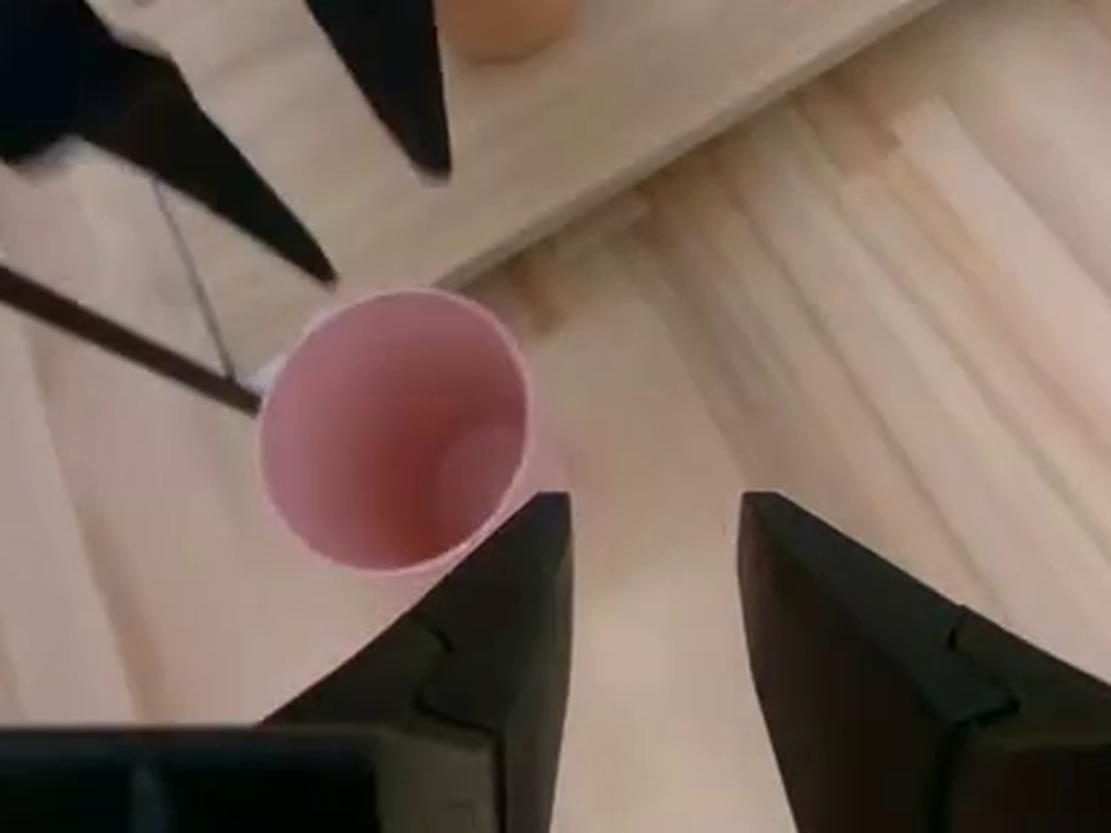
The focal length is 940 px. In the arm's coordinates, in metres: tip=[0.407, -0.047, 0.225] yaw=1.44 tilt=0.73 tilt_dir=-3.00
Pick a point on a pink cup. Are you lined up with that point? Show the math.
Pink cup: pixel (403, 452)
Spot straight below the gripper: (770, 642)
Gap right in the picture ≈ -0.126 m
Gap up in the picture ≈ 0.066 m
Picture right, in the arm's axes = (cos(yaw), sin(yaw)) = (cos(1.44), sin(1.44)) = (0.130, 0.991)
Picture up, in the arm's axes = (-sin(yaw), cos(yaw)) = (-0.991, 0.130)
Move = gap right · picture right + gap up · picture up = -0.126 · (0.130, 0.991) + 0.066 · (-0.991, 0.130) = (-0.082, -0.116) m
New position = tip + move = (0.407, -0.047) + (-0.082, -0.116) = (0.325, -0.163) m
Distance to move = √((-0.082)² + (-0.116)²) = 0.142 m
Lined up (within 0.02 m)? 0.142 ≥ 0.02, so no
